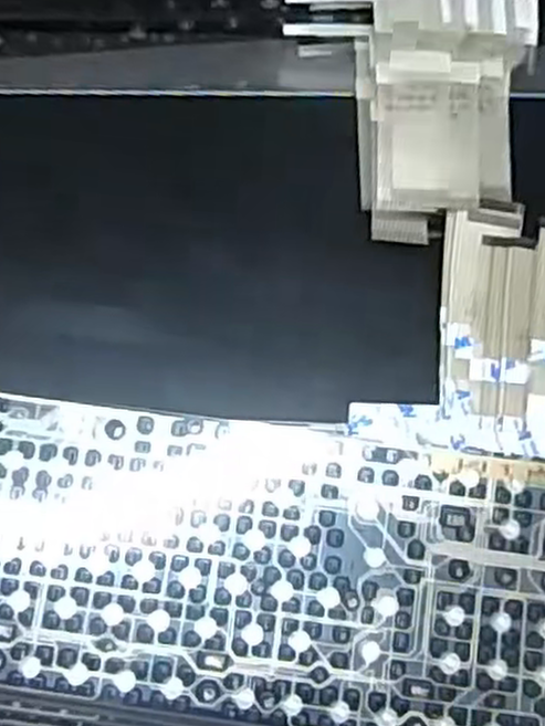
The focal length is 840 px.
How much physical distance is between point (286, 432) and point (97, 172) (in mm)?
153

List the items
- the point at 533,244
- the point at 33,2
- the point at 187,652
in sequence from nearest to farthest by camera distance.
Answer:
1. the point at 187,652
2. the point at 533,244
3. the point at 33,2

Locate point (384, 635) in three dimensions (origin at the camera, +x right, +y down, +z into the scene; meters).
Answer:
(0.045, 0.110, 0.325)

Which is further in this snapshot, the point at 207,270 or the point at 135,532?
the point at 207,270

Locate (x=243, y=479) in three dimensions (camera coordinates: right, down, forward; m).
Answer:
(-0.012, 0.049, 0.344)

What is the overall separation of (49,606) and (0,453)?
0.068m

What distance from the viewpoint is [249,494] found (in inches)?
13.47

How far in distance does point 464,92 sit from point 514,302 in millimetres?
99

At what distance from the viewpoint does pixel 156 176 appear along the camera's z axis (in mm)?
405

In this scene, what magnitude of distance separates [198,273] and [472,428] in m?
0.144

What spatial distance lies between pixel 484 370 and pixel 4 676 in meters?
0.239

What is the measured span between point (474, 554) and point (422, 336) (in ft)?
0.339

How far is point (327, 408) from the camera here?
37.5 centimetres

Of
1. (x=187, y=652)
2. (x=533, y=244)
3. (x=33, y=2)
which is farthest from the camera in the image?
(x=33, y=2)

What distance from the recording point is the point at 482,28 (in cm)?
41.5

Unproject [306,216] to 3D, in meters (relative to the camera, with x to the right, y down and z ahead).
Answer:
(0.016, -0.066, 0.408)

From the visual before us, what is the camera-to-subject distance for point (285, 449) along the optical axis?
0.349 metres

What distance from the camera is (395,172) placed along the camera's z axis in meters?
0.389

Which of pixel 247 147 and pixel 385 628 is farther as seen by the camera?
pixel 247 147

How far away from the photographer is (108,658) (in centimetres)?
31.7

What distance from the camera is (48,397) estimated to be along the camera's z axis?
0.361m

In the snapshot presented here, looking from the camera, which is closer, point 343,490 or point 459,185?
point 343,490

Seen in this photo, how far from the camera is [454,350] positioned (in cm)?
38.0
